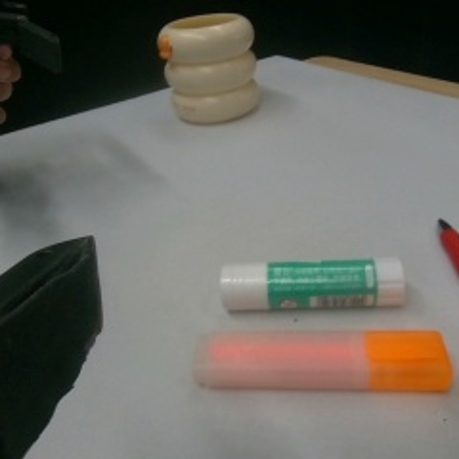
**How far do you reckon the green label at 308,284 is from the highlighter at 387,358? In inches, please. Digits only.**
2.1

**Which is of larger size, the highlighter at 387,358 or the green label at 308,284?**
highlighter

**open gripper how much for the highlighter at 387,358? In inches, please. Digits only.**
1.0

